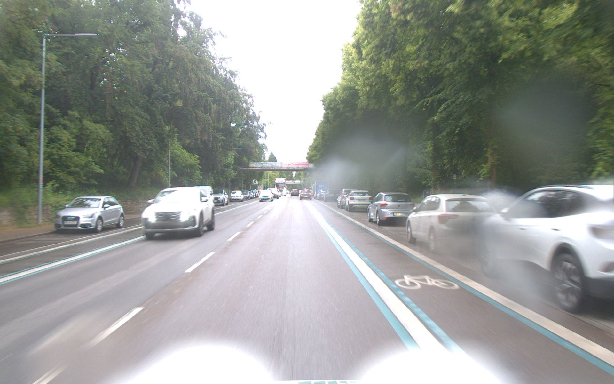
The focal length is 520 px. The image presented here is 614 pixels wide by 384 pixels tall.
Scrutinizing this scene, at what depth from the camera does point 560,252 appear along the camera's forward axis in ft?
23.5

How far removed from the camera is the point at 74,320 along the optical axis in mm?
6152

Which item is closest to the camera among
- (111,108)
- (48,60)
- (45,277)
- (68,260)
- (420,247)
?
(45,277)

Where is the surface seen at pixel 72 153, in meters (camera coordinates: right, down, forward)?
(-15.28, -2.17, 32.94)

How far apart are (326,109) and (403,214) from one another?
23575mm

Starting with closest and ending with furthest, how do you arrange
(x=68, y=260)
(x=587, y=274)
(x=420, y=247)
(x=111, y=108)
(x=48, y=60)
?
(x=587, y=274) < (x=68, y=260) < (x=420, y=247) < (x=48, y=60) < (x=111, y=108)

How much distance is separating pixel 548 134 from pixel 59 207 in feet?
82.3

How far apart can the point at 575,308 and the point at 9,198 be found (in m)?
21.9

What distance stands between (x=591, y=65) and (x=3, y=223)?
22.5 meters

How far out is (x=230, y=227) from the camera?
2099 centimetres

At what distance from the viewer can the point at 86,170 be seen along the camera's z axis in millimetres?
28365

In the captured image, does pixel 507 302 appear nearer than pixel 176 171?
Yes

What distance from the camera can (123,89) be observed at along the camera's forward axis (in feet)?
112

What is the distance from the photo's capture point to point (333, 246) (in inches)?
554

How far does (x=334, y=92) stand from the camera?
145 feet

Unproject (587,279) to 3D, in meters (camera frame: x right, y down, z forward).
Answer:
(3.43, 1.07, 6.43)

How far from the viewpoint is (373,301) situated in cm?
712

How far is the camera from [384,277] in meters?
9.01

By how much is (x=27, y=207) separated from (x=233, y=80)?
41.3 meters

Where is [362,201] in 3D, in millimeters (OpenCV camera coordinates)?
(3517, 850, 36325)

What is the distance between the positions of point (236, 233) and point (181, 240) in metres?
2.10

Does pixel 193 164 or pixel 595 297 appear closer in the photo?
pixel 595 297

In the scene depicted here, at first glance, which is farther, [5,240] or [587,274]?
[5,240]
